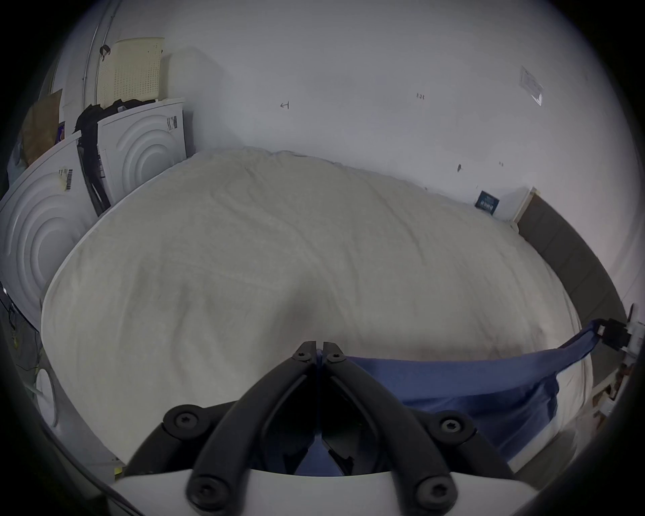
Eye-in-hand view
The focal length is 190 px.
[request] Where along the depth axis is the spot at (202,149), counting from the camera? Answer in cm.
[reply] I'd say 93.5 centimetres.
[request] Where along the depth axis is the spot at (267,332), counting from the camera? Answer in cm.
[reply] I'd say 23.8 centimetres.
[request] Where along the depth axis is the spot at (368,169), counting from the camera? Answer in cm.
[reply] I'd say 92.0 centimetres.
